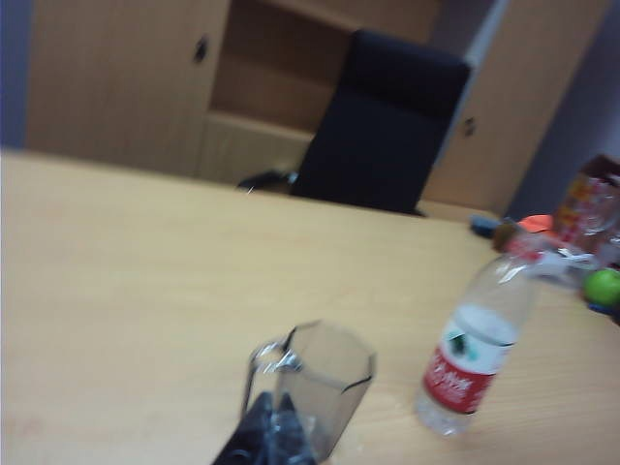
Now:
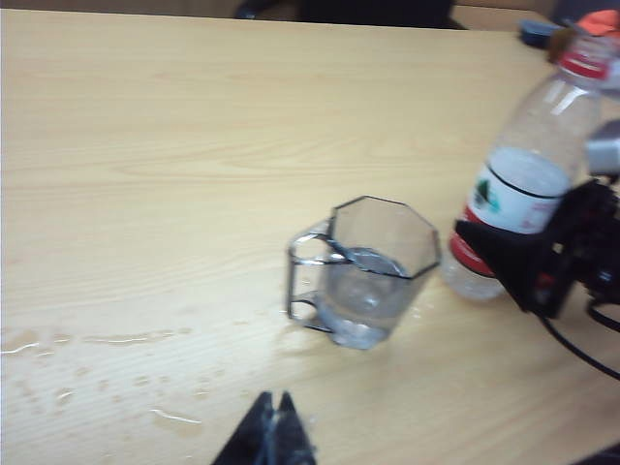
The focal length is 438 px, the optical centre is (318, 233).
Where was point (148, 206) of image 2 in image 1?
[135, 323]
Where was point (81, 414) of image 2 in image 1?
out of view
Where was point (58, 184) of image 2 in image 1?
[63, 297]
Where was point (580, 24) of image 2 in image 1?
[520, 223]
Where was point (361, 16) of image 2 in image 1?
[343, 199]
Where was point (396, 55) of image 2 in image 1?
[366, 230]
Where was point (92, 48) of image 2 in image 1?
[114, 198]
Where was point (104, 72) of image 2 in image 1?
[120, 216]
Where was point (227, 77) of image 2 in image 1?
[222, 230]
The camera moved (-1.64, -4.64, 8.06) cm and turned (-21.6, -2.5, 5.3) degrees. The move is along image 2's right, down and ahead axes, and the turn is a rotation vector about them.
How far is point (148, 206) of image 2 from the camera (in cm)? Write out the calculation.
Match in image 1: (135, 323)
Lens distortion: small
Corrected for the turn = (135, 323) rotated by (21.6, 2.5, -5.3) degrees = (160, 171)
Parallax in y = 171 - 206 = -35 px
Pixels from centre = 171 - 233 = -62 px
Depth = (focal length * move down - pixels from centre * move ahead) / parallax = (438 * (-4.64) - (-62) * 8.06) / (-35) = (-2032.32 - (-499.72)) / (-35) = -1532.6 / (-35) = 43.8 cm
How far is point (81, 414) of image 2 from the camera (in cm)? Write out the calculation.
Match in image 1: out of view, so can't triangulate
Estimated depth ~ 28.8 cm
